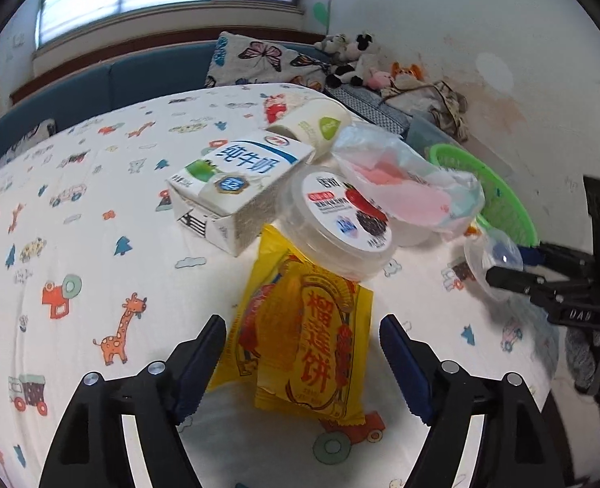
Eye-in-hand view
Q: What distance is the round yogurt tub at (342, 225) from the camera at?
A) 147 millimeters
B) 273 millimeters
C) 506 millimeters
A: A) 147 millimeters
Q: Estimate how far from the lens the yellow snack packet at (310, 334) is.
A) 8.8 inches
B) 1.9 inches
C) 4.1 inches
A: C) 4.1 inches
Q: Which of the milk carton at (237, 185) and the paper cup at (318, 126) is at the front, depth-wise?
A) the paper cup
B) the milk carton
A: B) the milk carton
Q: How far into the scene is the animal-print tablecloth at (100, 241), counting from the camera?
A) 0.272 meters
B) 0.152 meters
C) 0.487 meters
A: B) 0.152 meters
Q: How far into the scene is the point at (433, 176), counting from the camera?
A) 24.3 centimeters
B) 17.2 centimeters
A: B) 17.2 centimeters
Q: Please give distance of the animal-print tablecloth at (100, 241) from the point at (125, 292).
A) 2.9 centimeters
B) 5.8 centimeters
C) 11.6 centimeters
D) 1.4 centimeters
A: B) 5.8 centimeters
